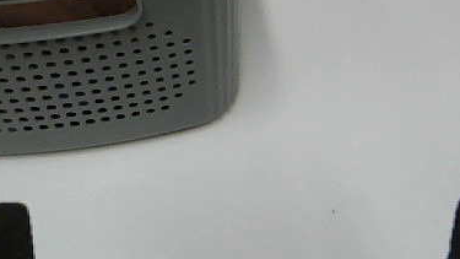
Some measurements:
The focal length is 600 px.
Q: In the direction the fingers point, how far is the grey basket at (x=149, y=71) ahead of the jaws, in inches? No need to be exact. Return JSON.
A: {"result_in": 10}
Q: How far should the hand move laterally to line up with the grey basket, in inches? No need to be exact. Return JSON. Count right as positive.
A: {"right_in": -2}
